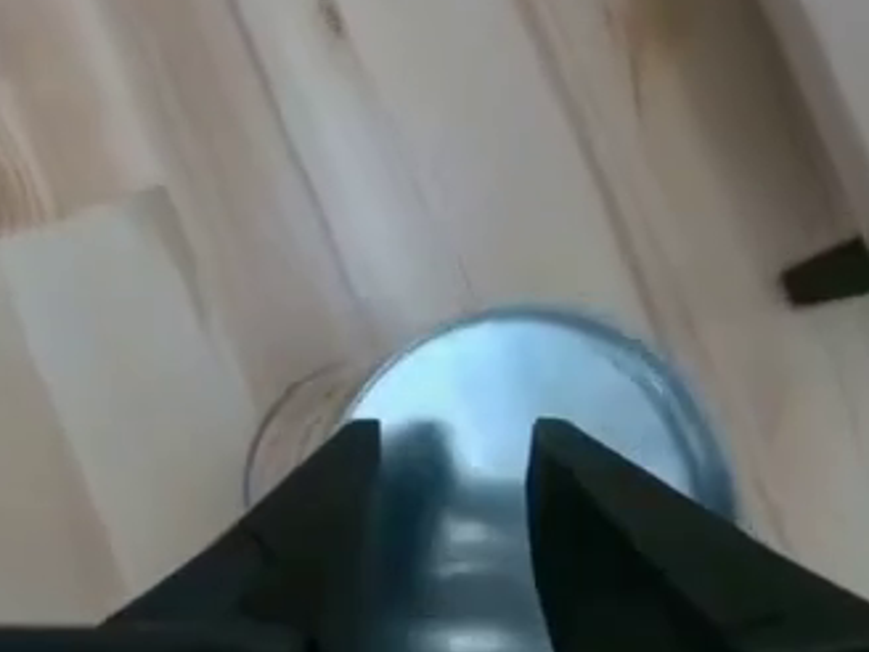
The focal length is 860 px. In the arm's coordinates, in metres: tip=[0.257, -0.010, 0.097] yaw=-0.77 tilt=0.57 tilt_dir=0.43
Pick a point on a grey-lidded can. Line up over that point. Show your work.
Grey-lidded can: at (520, 364)
Spot straight below the gripper: (433, 458)
Error right in the image ≈ 0.014 m
Error up in the image ≈ 0.014 m
Image right, in the arm's axes = (cos(yaw), sin(yaw)) = (cos(-0.77), sin(-0.77)) = (0.718, -0.696)
Image up, in the arm's axes = (-sin(yaw), cos(yaw)) = (0.696, 0.718)
Move = error right · image right + error up · image up = 0.014 · (0.718, -0.696) + 0.014 · (0.696, 0.718) = (0.020, 0.000) m
Target = tip + move = (0.257, -0.010) + (0.020, 0.000) = (0.277, -0.010) m
Distance to move = √(0.020² + 0.000²) = 0.02000 m
Lined up already (within 0.02 m)? 0.02000 ≥ 0.02, so no
